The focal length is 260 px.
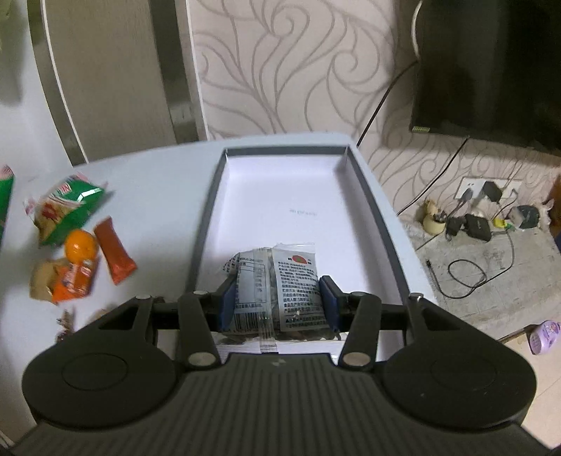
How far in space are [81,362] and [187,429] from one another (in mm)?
34

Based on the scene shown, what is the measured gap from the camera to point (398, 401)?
0.130 feet

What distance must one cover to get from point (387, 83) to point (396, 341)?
0.529m

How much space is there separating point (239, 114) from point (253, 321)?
20.33 inches

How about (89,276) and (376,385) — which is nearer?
(376,385)

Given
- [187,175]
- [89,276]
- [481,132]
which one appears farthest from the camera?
[481,132]

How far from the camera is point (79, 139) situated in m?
0.486

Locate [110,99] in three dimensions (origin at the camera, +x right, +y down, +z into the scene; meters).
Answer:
(-0.361, -0.259, 0.435)

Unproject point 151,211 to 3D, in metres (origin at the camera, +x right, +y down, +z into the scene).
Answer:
(-0.168, -0.012, 0.319)

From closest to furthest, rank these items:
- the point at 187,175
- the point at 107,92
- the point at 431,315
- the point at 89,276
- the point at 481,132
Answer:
the point at 431,315 < the point at 89,276 < the point at 187,175 < the point at 107,92 < the point at 481,132

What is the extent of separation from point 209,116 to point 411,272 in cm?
50.6

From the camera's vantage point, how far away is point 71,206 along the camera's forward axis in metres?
0.275

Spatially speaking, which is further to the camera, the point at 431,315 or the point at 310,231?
the point at 310,231

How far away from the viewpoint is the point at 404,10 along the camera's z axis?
36.5cm

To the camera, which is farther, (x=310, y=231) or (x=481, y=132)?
(x=481, y=132)

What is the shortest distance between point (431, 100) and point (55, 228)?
2.232 feet

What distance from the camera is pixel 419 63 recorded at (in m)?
0.389

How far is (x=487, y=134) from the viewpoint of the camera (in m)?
0.474

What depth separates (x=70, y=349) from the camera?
4.7 cm

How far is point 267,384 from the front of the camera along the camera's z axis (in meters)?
0.048

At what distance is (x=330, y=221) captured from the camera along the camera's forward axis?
0.292 meters

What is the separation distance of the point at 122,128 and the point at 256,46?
0.339 m

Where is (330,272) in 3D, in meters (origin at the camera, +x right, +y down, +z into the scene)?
(0.048, 0.049, 0.243)
